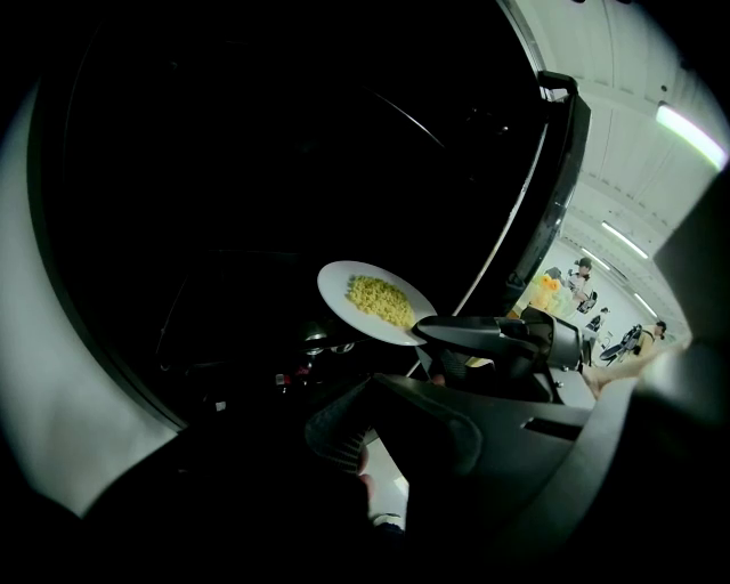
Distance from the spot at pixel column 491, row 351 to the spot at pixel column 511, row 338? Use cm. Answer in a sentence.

A string stretched from the spot at pixel column 511, row 338 to the spot at pixel column 491, row 351 would measure 2.2 centimetres.

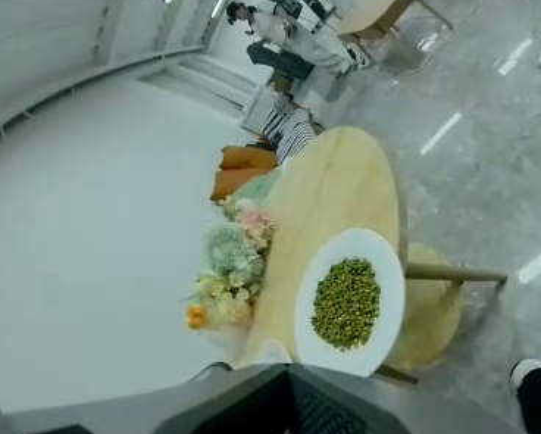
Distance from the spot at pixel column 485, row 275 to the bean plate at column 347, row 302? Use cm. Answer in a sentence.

A string stretched from the bean plate at column 347, row 302 to the spot at pixel column 485, row 275 would measure 57.1 centimetres.

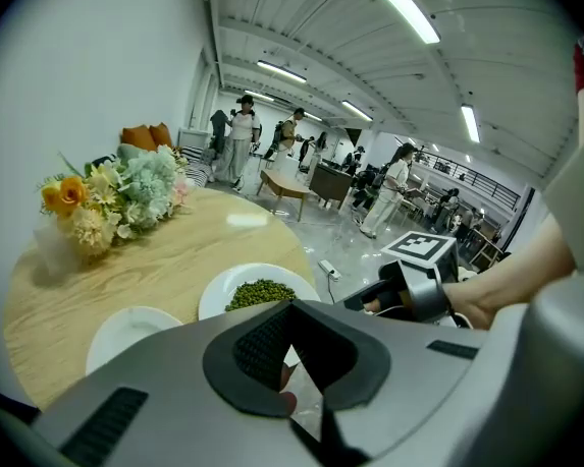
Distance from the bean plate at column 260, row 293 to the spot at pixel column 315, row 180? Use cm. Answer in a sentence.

A string stretched from the spot at pixel column 315, row 180 to the bean plate at column 260, row 293 would measure 315.2 centimetres.

